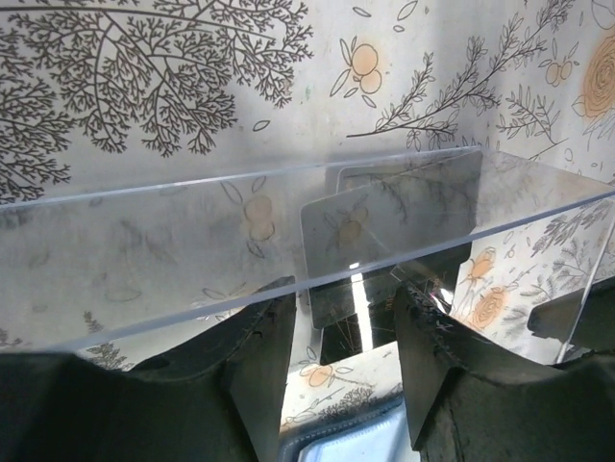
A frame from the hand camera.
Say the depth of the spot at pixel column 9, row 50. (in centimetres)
9.6 cm.
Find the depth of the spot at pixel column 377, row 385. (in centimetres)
That's 21.5 cm.
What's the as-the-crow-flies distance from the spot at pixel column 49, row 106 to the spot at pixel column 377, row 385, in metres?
It's about 0.185 m.
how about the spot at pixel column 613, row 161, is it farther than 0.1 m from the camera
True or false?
True.
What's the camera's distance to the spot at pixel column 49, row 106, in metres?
About 0.103 m.
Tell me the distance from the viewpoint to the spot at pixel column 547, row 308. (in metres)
The camera is 0.166 m from the spot at pixel column 547, row 308.
